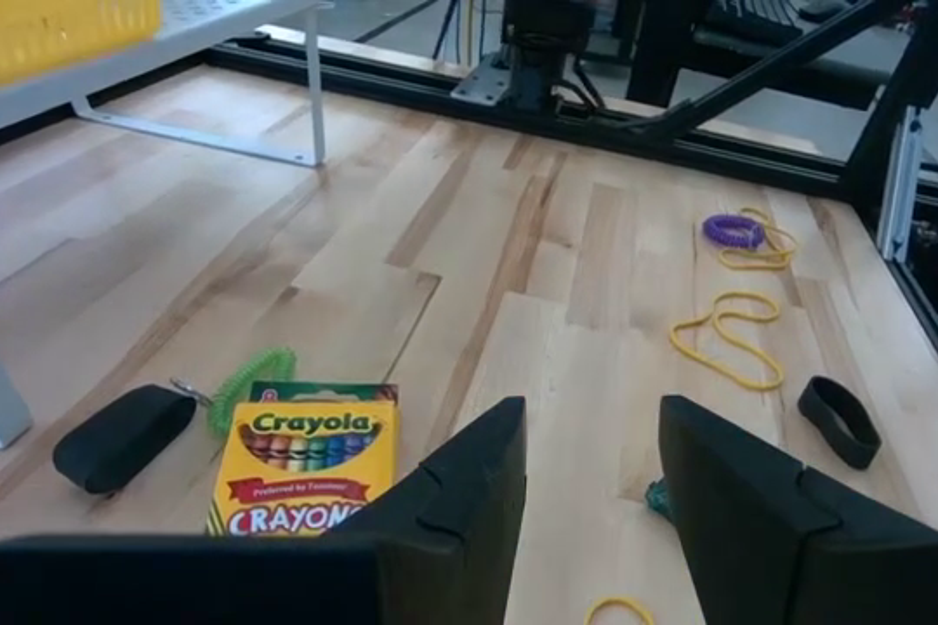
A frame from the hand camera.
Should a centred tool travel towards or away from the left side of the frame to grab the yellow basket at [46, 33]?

towards

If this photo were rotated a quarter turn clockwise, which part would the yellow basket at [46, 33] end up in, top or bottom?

top

